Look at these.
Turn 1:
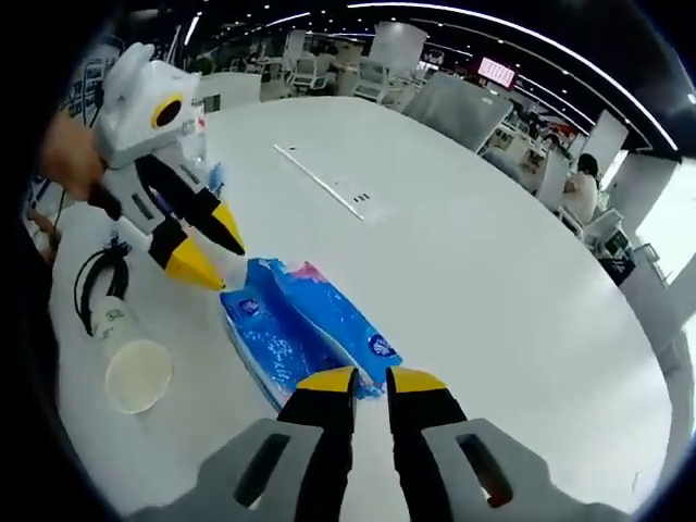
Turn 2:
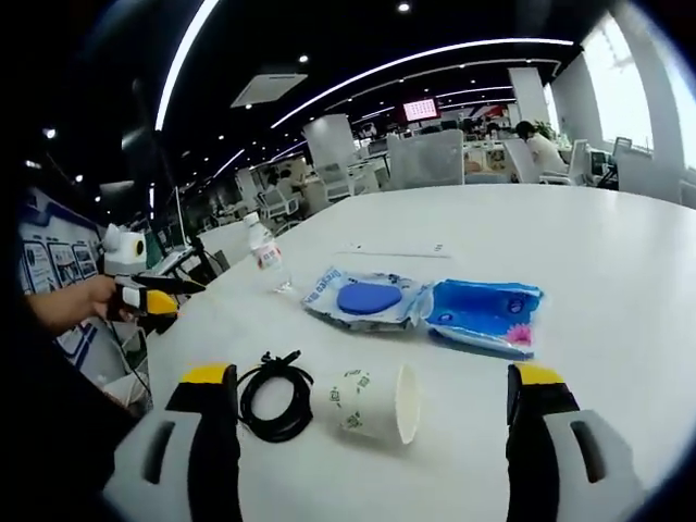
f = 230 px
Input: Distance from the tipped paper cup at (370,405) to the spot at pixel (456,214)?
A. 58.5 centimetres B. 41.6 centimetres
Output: A
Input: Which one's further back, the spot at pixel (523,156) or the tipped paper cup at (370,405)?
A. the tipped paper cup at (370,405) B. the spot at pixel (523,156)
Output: B
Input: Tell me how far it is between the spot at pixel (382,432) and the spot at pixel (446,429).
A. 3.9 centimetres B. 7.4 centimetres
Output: B
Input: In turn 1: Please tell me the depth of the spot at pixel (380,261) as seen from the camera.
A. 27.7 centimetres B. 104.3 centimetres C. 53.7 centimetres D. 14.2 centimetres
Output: A
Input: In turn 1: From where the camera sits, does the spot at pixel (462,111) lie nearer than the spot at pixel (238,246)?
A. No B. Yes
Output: A
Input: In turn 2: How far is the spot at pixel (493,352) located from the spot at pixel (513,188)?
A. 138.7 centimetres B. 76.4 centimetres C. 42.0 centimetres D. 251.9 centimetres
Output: B
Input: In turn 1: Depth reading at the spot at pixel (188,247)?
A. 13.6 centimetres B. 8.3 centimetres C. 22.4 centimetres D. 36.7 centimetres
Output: A
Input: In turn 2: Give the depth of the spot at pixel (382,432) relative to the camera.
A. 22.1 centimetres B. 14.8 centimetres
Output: B
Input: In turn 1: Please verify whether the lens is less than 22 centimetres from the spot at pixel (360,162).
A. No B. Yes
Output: A
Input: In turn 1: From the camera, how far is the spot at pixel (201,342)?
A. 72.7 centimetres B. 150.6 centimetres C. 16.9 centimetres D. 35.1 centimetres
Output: C
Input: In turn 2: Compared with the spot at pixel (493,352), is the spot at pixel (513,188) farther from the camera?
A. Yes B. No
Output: A
